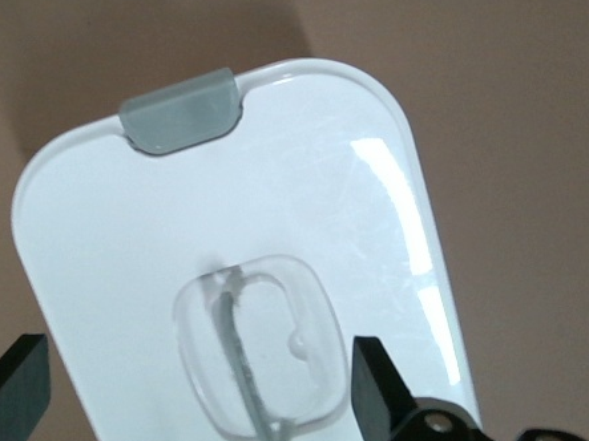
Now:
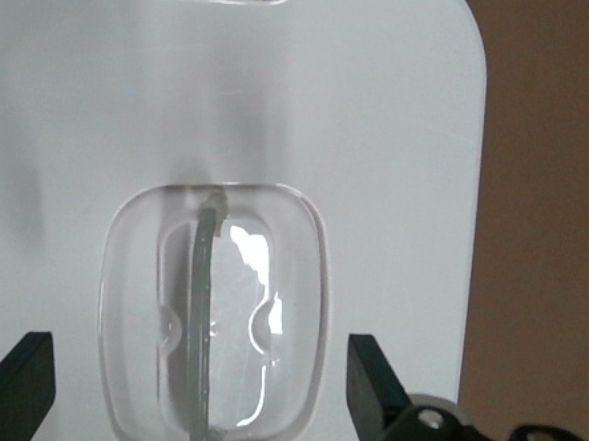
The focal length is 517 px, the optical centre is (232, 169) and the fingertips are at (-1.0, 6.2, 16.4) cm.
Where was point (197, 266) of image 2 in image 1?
[225, 328]
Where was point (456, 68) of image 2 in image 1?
[380, 136]
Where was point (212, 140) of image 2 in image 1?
[217, 239]
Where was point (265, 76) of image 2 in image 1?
[239, 186]
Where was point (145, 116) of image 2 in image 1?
[169, 238]
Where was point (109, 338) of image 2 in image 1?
[197, 376]
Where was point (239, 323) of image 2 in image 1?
[280, 348]
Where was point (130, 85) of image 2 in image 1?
[152, 223]
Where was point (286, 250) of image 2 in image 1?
[296, 291]
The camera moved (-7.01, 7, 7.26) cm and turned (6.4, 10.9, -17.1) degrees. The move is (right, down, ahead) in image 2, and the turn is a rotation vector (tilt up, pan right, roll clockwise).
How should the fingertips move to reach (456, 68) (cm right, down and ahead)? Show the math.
Match in image 1: (380, 136)
Lens distortion: small
With the camera's turn undone = (380, 136) rotated by (-6.4, -10.9, 17.1) degrees = (274, 223)
Disparity in x = 274 - 456 = -182 px
Pixels from centre = 274 - 232 = 42 px
Depth = (focal length * move right - pixels from centre * move ahead) / disparity = (517 * (-7.01) - 42 * 7.26) / (-182) = (-3624.17 - 304.92) / (-182) = -3929.09 / (-182) = 21.6 cm
Right of the camera = (x - centre x) * depth / focal length = (456 - 232) * 21.6 / 517 = 9.4 cm
Down from the camera = (y - centre y) * depth / focal length = (68 - 169) * 21.6 / 517 = -4.2 cm
Offset = (right, down, depth) - fingertips = (9.4, -4.2, 21.6) - (-1.0, 6.2, 16.4) = (10.4, -10.4, 5.2) cm
Between the fingers? no
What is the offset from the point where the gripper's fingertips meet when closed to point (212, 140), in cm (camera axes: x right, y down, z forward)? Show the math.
Match in image 1: (217, 239)
Lens distortion: small
With the camera's turn undone = (217, 239) rotated by (-6.4, -10.9, 17.1) degrees = (87, 278)
Disparity in y = 278 - 140 = 138 px
Pixels from centre = 278 - 169 = 109 px
Depth = (focal length * move down - pixels from centre * move ahead) / disparity = (517 * 7 - 109 * 7.26) / 138 = (3619 - 791.34) / 138 = 2827.66 / 138 = 20.5 cm
Right of the camera = (x - centre x) * depth / focal length = (212 - 232) * 20.5 / 517 = -0.8 cm
Down from the camera = (y - centre y) * depth / focal length = (140 - 169) * 20.5 / 517 = -1.1 cm
Offset = (right, down, depth) - fingertips = (-0.8, -1.1, 20.5) - (-1.0, 6.2, 16.4) = (0.2, -7.3, 4.1) cm
Between the fingers? no
